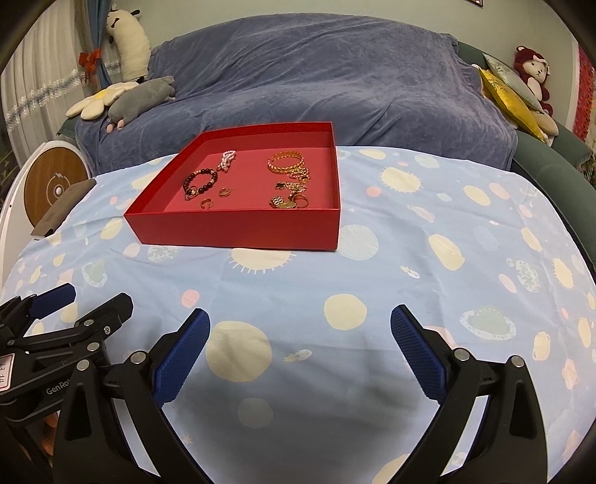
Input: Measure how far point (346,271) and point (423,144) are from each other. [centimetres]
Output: Point (346,271) and point (423,144) are 76.9 centimetres apart.
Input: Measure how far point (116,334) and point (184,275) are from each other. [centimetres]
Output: Point (116,334) and point (184,275) are 9.9 centimetres apart.
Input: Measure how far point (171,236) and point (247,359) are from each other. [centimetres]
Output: Point (171,236) and point (247,359) are 15.7 centimetres apart.
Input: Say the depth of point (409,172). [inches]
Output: The distance between the lens and point (409,172) is 12.8 inches.
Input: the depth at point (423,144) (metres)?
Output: The distance from the camera to point (423,144) is 0.712 metres.
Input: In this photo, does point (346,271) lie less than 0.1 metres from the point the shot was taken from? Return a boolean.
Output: false
